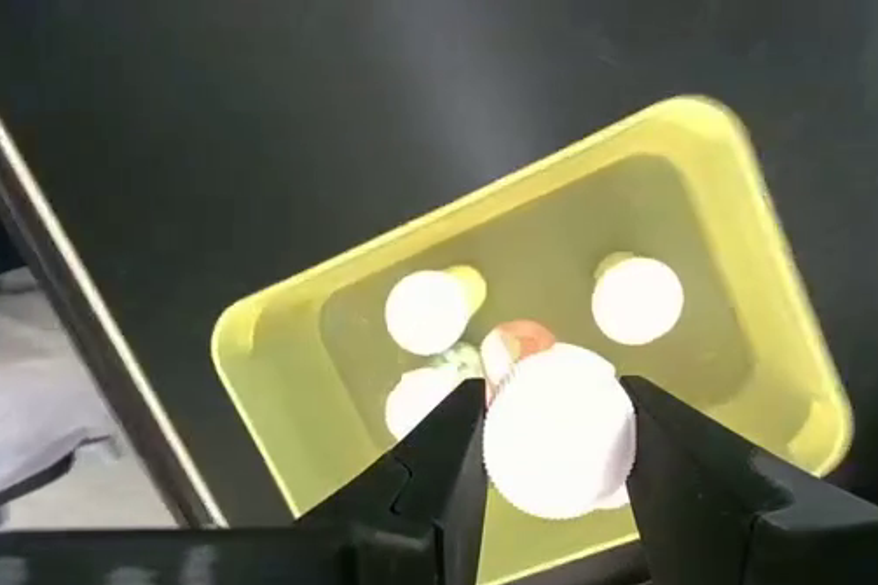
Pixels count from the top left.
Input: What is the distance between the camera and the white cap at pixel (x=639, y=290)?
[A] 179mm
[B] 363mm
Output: A
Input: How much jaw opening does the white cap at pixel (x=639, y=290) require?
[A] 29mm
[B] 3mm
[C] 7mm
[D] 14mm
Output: A
